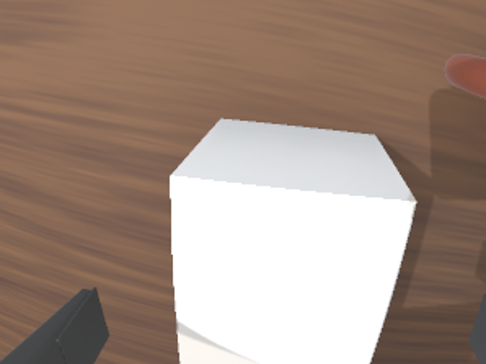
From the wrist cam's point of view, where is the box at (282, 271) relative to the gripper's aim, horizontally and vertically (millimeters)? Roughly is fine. left 2, up 10
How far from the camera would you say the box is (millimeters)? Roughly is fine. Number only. 100
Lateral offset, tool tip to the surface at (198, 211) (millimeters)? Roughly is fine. left 23
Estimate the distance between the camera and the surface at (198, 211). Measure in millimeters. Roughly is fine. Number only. 96
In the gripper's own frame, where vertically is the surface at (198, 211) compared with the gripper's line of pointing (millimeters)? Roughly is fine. up 27
